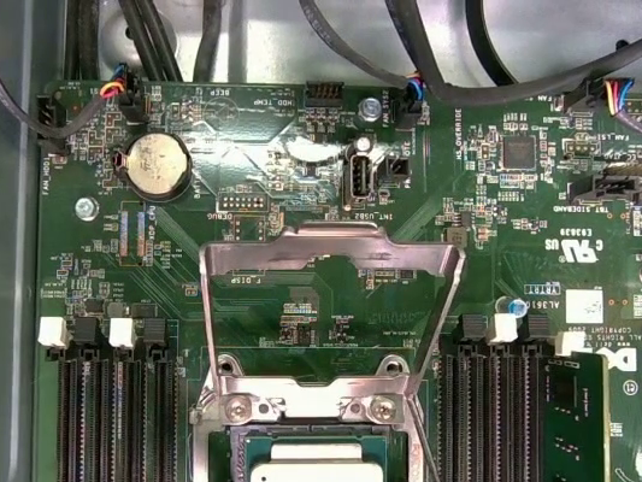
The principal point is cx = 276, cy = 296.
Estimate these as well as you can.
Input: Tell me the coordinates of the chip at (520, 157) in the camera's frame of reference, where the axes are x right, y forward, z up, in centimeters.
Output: 8.4, 16.3, 4.8
